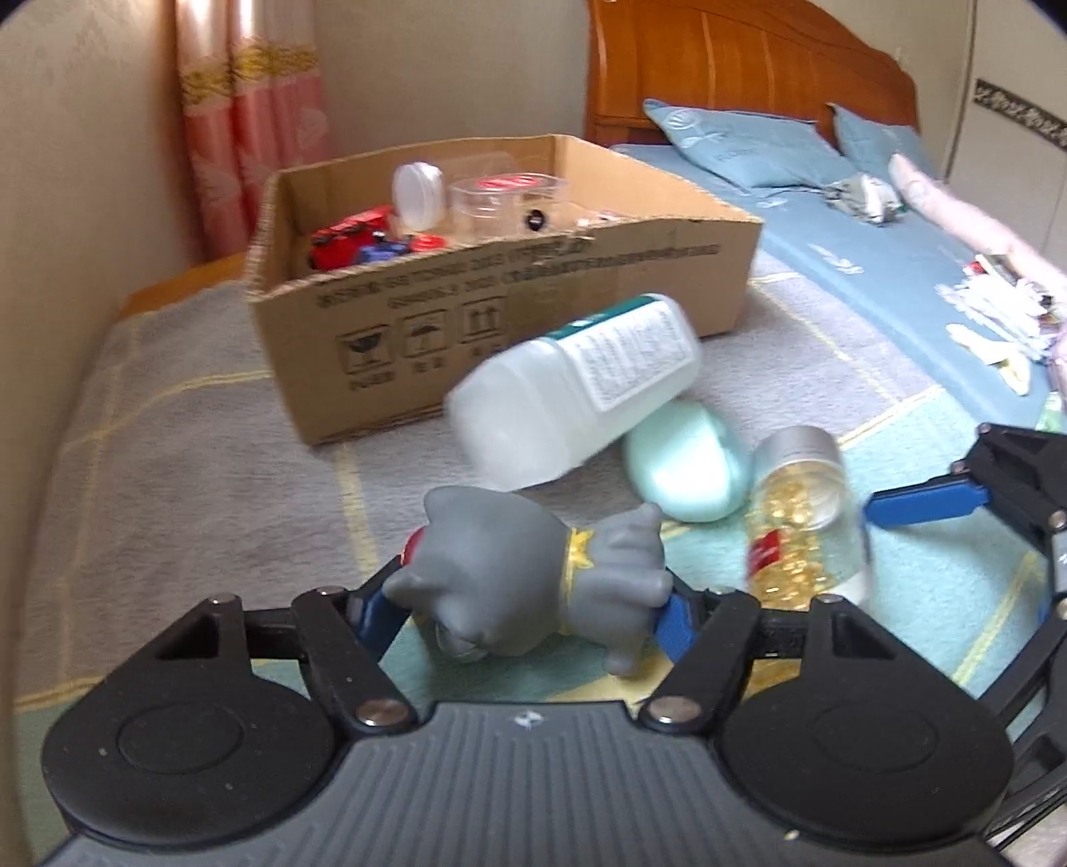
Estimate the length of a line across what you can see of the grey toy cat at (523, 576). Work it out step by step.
Actual span ≈ 6.7 cm
Edges: (405, 564), (669, 593)
Span in pixels = sqrt((669 - 405)^2 + (593 - 564)^2) = 266 px
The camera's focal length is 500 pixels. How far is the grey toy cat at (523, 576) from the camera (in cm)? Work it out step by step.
Depth = focal length * actual span / span in pixels = 500 * 6.7 / 266 = 12.6 cm
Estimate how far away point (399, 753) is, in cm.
4.9
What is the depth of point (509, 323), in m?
0.205
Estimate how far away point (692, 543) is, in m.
0.179
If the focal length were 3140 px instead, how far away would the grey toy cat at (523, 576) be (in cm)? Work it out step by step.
Depth = focal length * actual span / span in pixels = 3140 * 6.7 / 266 = 79.1 cm
